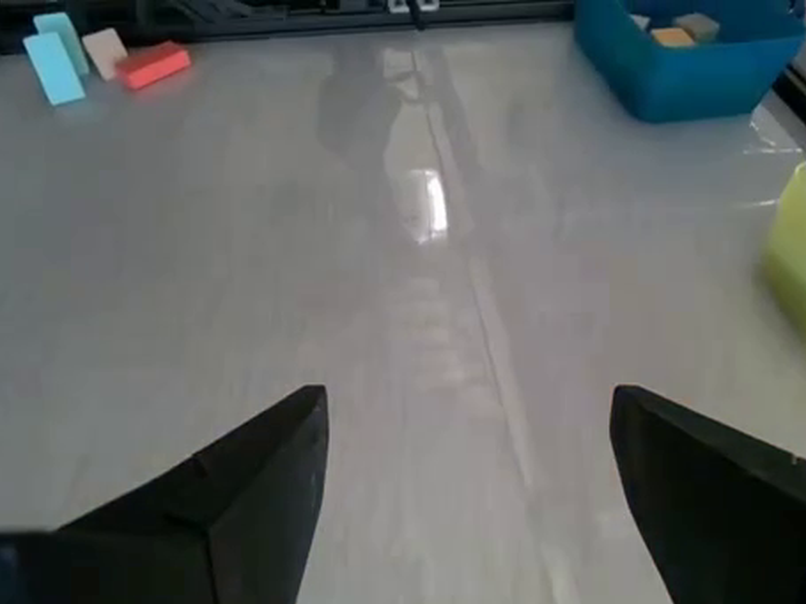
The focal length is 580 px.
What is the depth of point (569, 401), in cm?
31.1
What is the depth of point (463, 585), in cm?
25.3
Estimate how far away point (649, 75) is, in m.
0.44
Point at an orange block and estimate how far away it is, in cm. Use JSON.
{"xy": [160, 61], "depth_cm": 53.3}
